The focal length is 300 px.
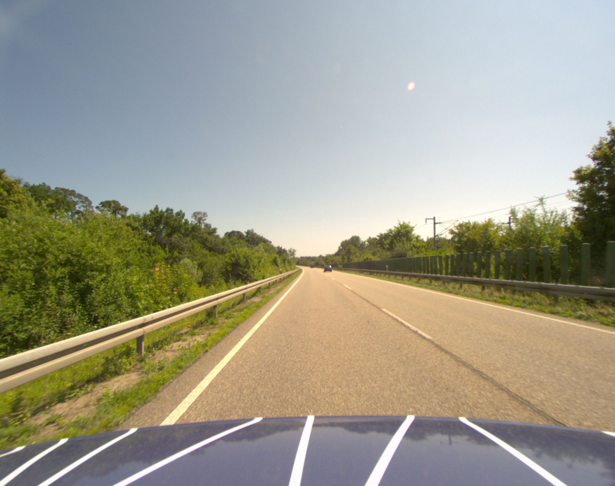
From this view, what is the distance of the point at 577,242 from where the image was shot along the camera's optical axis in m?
11.7

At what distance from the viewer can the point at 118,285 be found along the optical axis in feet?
28.1

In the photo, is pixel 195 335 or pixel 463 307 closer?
pixel 195 335

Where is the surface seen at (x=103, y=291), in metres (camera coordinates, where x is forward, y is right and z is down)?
(8.00, -5.52, 1.32)

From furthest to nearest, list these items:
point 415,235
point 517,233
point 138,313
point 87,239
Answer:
point 415,235
point 517,233
point 138,313
point 87,239

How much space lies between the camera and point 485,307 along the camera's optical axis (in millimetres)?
10365

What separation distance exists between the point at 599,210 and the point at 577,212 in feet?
2.22

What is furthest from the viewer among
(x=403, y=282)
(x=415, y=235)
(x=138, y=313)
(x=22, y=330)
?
(x=415, y=235)

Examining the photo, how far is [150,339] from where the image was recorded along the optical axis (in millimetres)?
5094

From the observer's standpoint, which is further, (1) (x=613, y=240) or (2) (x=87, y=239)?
(1) (x=613, y=240)

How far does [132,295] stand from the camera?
9052 mm

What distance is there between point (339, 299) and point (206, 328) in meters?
7.03

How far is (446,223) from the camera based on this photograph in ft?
159

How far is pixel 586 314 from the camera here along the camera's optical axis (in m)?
7.93

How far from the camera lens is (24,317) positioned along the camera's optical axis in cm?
601

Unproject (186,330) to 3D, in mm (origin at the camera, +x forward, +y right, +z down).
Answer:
(8283, -3436, 2522)

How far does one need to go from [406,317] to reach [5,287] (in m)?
9.64

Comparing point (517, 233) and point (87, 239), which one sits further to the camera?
point (517, 233)

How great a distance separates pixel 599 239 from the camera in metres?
11.0

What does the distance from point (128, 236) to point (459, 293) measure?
13.5 meters

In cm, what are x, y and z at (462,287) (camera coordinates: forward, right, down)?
(1496, 799, 231)

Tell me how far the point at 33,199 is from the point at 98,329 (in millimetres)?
43518

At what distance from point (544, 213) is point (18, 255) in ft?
65.3
